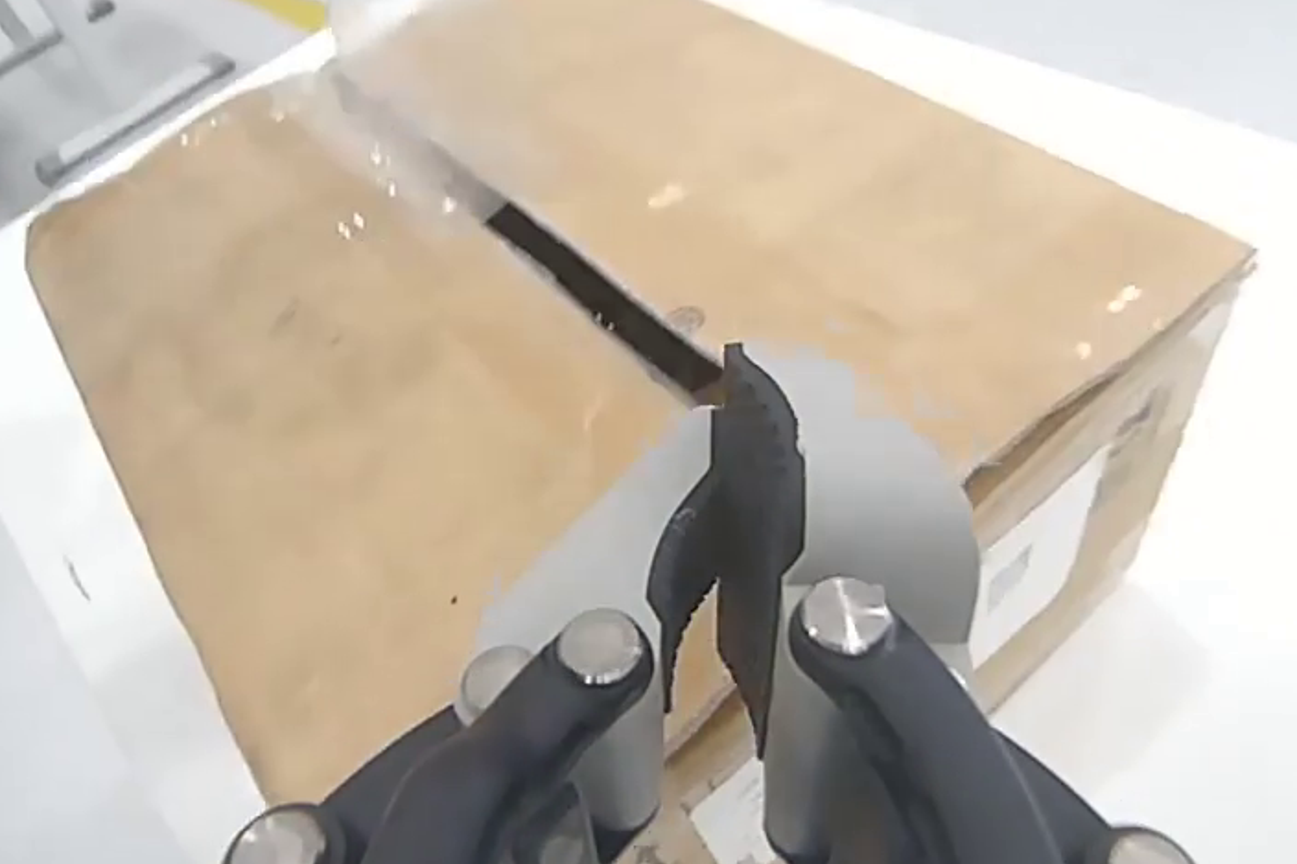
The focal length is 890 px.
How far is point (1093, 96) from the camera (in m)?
0.499
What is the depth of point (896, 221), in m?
0.229
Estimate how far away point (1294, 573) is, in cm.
32.2
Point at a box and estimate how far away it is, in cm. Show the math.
Position in the image: (345, 404)
Endpoints: (93, 422), (1248, 252)
Apparent span = sqrt((1248 - 93)^2 + (422 - 252)^2) = 1167 px
Real span ≈ 29.9 cm
Depth = focal length * real span / apparent span = 890 * 29.9 / 1167 = 22.8 cm
